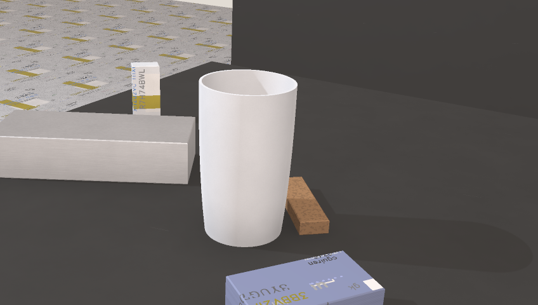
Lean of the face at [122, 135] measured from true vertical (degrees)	90
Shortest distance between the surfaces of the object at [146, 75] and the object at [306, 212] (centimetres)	23.1
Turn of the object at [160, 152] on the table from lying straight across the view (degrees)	1
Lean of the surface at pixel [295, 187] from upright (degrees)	90
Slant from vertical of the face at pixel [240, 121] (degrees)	1
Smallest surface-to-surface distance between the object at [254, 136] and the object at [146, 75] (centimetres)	24.7
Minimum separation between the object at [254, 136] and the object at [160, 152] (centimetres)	6.2
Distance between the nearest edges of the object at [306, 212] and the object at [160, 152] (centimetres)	8.4
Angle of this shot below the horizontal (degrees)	22
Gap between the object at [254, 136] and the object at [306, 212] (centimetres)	1.0
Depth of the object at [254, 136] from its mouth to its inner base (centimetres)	12.2
